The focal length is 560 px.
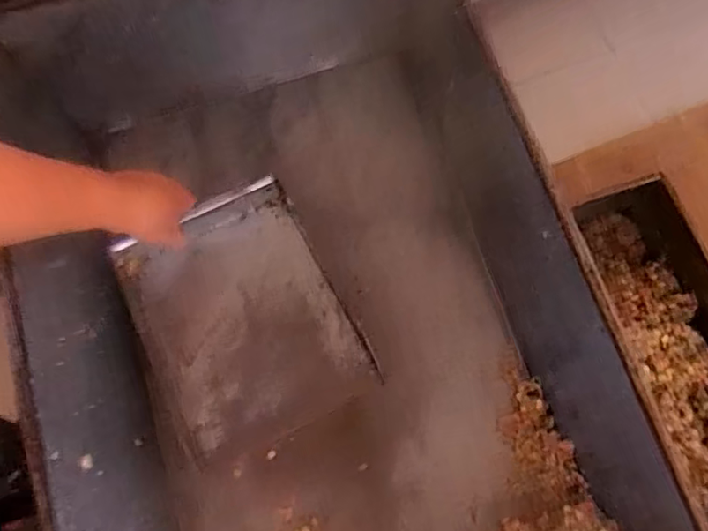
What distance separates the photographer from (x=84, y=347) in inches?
20.35

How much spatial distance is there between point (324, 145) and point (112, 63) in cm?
26.1

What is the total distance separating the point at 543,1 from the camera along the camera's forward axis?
6.321 ft

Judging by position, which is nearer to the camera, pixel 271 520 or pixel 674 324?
pixel 271 520

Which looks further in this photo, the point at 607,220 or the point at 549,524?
the point at 607,220

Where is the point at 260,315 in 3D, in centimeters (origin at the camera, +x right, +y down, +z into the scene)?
(-10.9, 6.0, 65.4)

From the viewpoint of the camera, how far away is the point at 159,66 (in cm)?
65.2

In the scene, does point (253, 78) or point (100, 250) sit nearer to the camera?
point (100, 250)

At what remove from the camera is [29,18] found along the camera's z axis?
53.9 centimetres

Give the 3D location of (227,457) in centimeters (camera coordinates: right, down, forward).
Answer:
(-13.6, 20.6, 59.1)

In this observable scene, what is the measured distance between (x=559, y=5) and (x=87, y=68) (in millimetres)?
1772

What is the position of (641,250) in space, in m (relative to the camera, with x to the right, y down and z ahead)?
(0.397, -0.020, 0.761)

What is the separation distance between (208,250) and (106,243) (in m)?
0.113

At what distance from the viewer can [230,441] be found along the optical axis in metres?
0.594

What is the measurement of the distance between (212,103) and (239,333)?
292 millimetres

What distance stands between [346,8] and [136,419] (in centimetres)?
50.1

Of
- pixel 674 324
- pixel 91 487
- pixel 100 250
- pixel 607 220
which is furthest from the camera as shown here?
pixel 607 220

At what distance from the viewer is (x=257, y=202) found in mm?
673

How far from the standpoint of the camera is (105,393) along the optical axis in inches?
20.56

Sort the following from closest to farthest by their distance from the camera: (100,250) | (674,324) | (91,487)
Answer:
(91,487) < (100,250) < (674,324)

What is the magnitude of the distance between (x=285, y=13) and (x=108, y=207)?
0.305 meters

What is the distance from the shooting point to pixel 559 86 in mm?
1817

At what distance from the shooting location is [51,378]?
448mm
